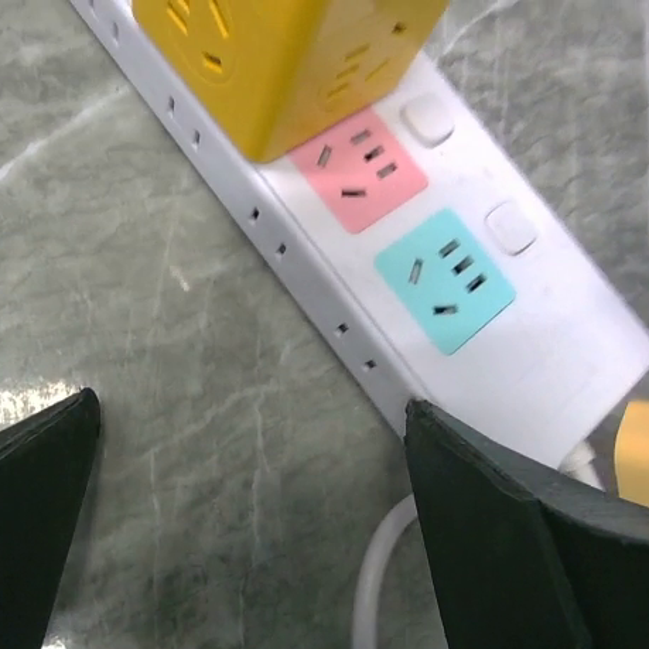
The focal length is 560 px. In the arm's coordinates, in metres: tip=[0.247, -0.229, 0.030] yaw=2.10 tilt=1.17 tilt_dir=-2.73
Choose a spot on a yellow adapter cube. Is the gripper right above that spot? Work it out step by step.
Yellow adapter cube: pixel (279, 69)
Spot straight below the gripper: (234, 418)
Offset right in the image ≈ -0.008 m (measured in the arm's xy plane; from this camera angle, the point appears right of the landing spot)
Offset up in the image ≈ 0.063 m
Image right, in the arm's axes = (cos(yaw), sin(yaw)) = (cos(2.10), sin(2.10)) = (-0.505, 0.863)
Image up, in the arm's axes = (-sin(yaw), cos(yaw)) = (-0.863, -0.505)
Move = offset right × image right + offset up × image up = -0.008 × (-0.505, 0.863) + 0.063 × (-0.863, -0.505) = (-0.050, -0.039) m
New position = tip + move = (0.247, -0.229) + (-0.050, -0.039) = (0.197, -0.268) m
Distance to move = √((-0.050)² + (-0.039)²) = 0.063 m
Lined up (within 0.02 m)? 0.063 ≥ 0.02, so no
